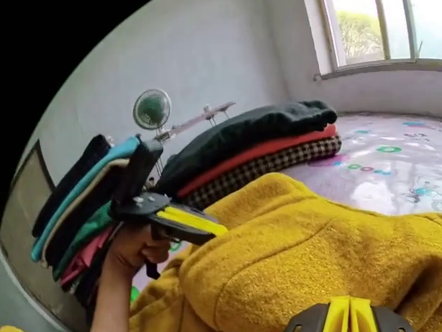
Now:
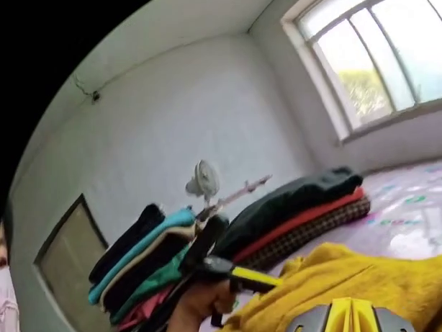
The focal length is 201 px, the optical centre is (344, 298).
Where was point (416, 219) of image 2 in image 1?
[387, 170]
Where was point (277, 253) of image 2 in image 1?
[228, 186]
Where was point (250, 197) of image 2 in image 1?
[206, 125]
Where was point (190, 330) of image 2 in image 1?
[121, 282]
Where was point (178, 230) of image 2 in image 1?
[121, 163]
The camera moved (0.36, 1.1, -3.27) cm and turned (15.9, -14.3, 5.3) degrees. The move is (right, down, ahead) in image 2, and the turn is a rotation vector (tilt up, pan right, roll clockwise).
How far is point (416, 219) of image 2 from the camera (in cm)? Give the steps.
Match in image 1: (387, 170)
Lens distortion: too large to triangulate
Depth ~ 53.3 cm
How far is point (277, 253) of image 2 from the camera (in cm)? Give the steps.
Match in image 1: (228, 186)
Lens distortion: too large to triangulate
Depth ~ 66.8 cm
